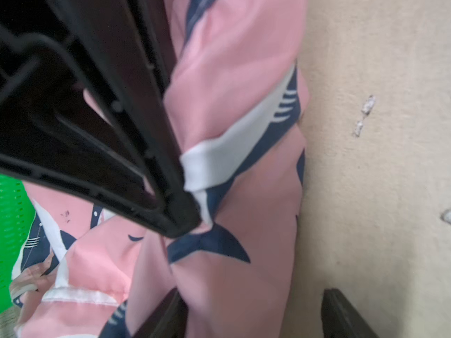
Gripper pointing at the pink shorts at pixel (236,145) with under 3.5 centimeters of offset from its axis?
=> Nope.
